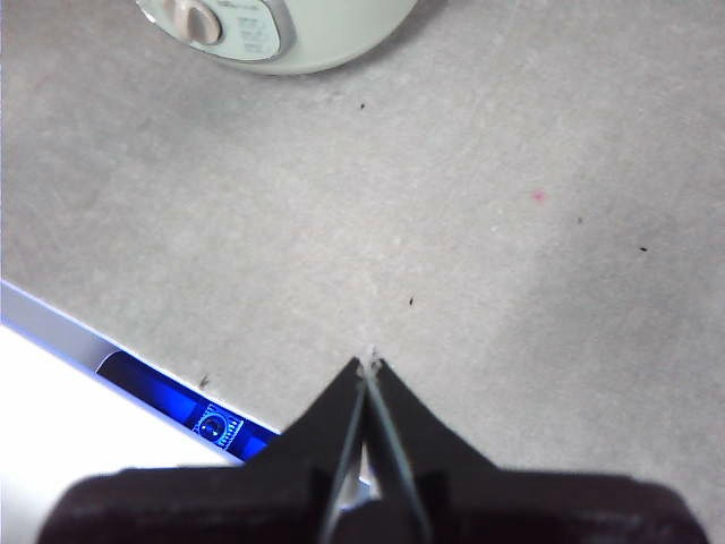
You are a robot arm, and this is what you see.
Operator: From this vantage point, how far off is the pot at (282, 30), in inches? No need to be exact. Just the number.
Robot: 13
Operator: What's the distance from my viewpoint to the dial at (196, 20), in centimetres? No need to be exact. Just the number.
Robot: 33
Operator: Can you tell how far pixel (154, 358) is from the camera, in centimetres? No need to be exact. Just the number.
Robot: 38
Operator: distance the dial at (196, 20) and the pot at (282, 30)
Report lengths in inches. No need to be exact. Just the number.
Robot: 2
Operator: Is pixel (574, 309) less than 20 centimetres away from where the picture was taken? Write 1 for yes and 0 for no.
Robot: 0
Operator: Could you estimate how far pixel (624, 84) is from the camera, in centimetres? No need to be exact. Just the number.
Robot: 43
